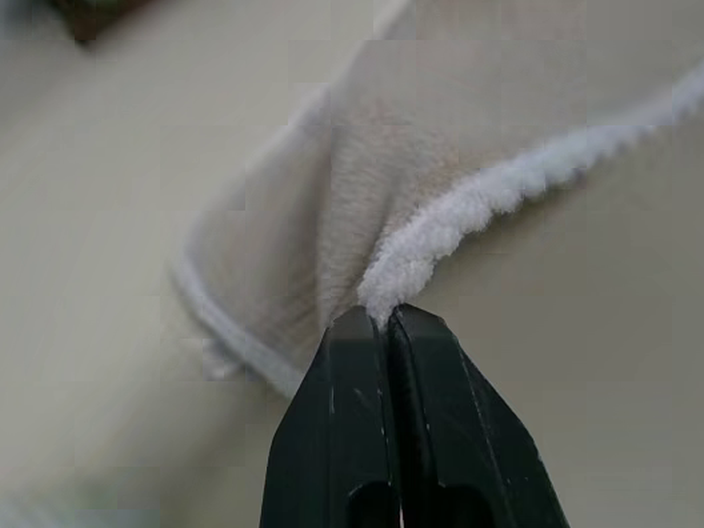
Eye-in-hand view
I'd like the distance from the camera to point (362,363). Tell me briefly.
Answer: It's roughly 7 cm from the lens.
the depth at point (503,424)? Tell me briefly.
Answer: It's roughly 7 cm from the lens.
How far do you reckon point (362,363) is from point (382,300)? Tell me briefly.
Answer: I'd say 2 cm.
depth from camera for point (390,243)
Tell me briefly.
Answer: The camera is 10 cm from point (390,243).
Report the point-to-point distance between point (503,424) and point (364,352). Tell me briefly.
Answer: It's about 2 cm.
